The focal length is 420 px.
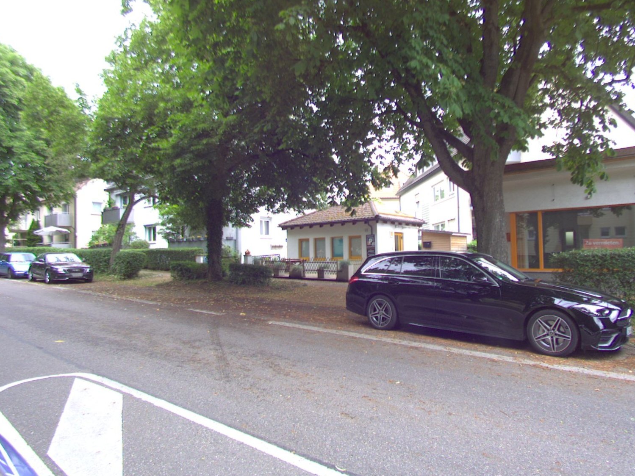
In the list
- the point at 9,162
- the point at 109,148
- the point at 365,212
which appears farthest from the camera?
the point at 9,162

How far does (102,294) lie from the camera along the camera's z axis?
14979 mm

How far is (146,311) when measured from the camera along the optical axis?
10.5m

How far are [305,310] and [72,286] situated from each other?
13.2 meters

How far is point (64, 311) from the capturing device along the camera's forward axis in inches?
419

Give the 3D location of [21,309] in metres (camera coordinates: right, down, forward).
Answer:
(-7.70, 1.81, 11.38)

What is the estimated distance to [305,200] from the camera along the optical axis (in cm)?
1958

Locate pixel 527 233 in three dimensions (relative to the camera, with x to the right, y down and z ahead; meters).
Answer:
(7.69, -0.15, 15.11)

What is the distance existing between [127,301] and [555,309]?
1144 cm

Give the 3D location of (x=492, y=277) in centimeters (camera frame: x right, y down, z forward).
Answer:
(275, 60, 653)

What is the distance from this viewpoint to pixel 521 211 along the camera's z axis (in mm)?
13643

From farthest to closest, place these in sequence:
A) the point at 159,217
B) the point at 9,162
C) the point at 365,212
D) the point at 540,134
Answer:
1. the point at 9,162
2. the point at 159,217
3. the point at 365,212
4. the point at 540,134

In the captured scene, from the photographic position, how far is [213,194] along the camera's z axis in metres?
13.9

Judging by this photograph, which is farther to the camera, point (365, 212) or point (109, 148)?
point (365, 212)

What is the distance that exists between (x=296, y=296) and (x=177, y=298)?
3701 millimetres

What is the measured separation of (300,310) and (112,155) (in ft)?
25.6

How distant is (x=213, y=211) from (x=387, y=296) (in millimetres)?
10074

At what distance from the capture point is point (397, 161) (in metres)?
15.1

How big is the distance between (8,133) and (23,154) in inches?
92.5

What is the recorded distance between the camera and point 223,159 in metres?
12.3

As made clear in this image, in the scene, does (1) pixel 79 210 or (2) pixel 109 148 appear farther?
(1) pixel 79 210

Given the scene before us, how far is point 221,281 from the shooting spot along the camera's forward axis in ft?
52.5

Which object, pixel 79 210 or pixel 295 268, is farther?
pixel 79 210
